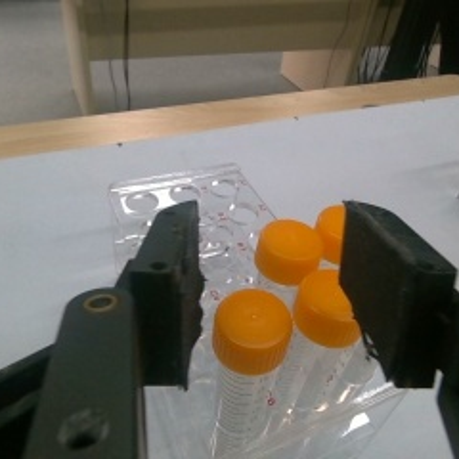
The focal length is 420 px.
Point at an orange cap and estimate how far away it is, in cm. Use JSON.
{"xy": [253, 318], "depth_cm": 10.8}
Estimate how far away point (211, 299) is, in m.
0.179
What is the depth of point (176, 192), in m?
0.231
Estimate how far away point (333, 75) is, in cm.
181.9
